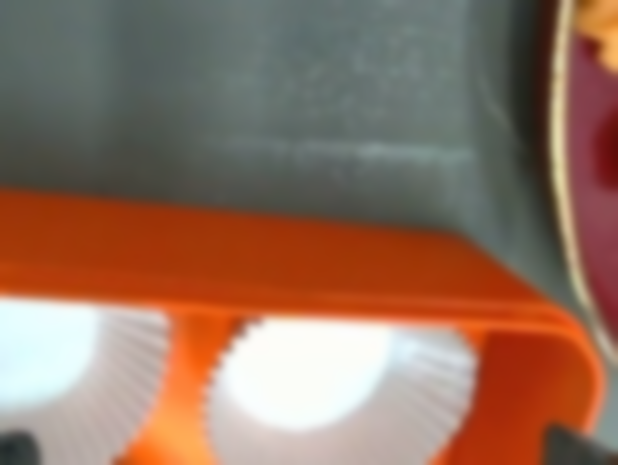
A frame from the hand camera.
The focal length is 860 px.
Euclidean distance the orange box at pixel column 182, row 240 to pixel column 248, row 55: 2.0 inches.
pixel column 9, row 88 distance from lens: 8.0 inches.
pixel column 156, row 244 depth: 7.7 inches.
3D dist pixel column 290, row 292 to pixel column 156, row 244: 1.3 inches.
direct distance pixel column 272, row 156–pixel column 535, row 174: 3.1 inches.
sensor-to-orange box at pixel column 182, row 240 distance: 7.9 inches.
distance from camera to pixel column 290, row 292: 7.3 inches.
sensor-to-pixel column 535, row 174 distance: 10.0 inches.
